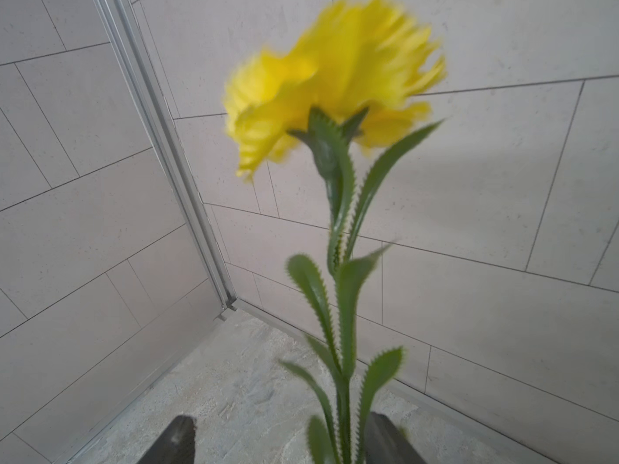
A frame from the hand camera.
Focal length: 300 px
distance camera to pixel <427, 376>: 37.4 cm
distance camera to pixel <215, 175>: 44.5 cm
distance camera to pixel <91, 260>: 42.9 cm
